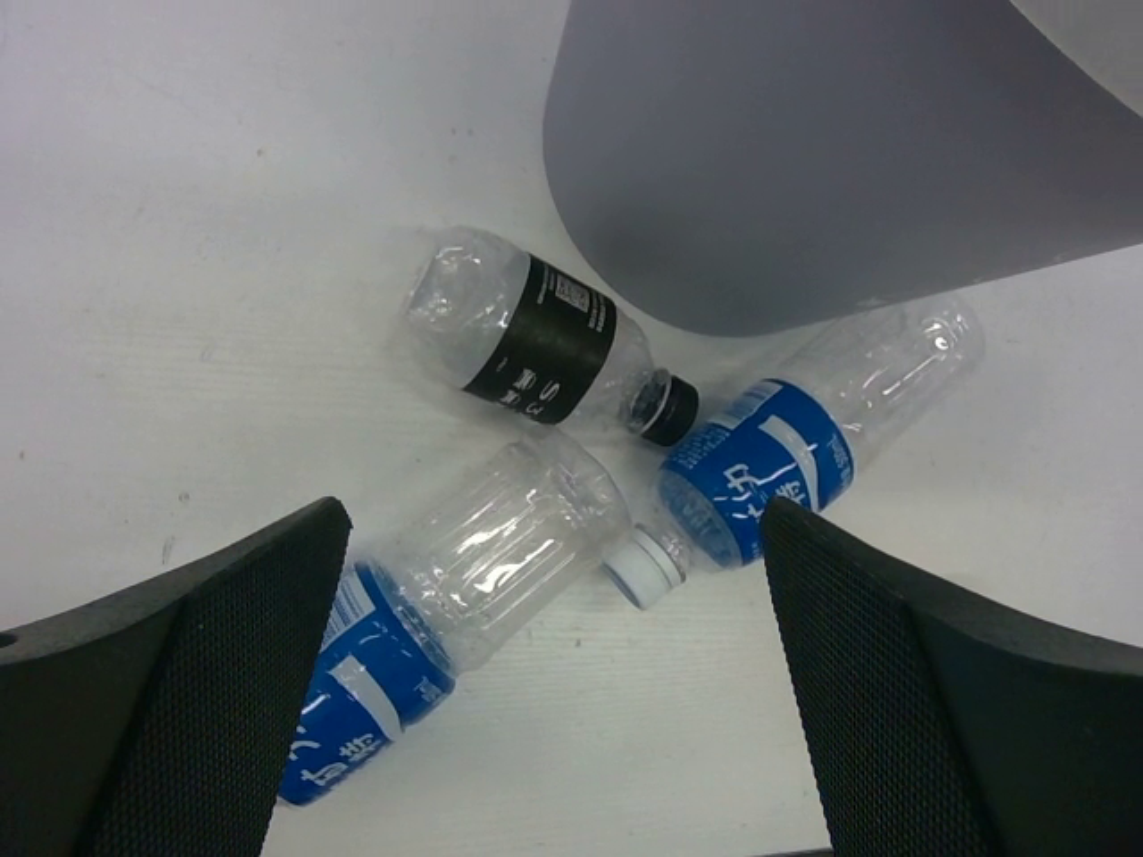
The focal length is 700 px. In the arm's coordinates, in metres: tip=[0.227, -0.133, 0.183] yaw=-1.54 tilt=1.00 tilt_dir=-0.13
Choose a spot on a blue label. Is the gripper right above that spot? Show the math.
Blue label: at (775, 445)
Spot straight below the gripper: (481, 540)
Offset right in the image ≈ 0.122 m
Offset up in the image ≈ 0.039 m
Image right, in the arm's axes = (cos(yaw), sin(yaw)) = (cos(-1.54), sin(-1.54)) = (0.031, -1.000)
Image up, in the arm's axes = (-sin(yaw), cos(yaw)) = (1.000, 0.031)
Move = offset right · image right + offset up · image up = 0.122 · (0.031, -1.000) + 0.039 · (1.000, 0.031) = (0.043, -0.121) m
New position = tip + move = (0.227, -0.133) + (0.043, -0.121) = (0.270, -0.254) m
Length of the move = √(0.043² + (-0.121)²) = 0.128 m
Lined up (within 0.02 m)? 0.128 ≥ 0.02, so no
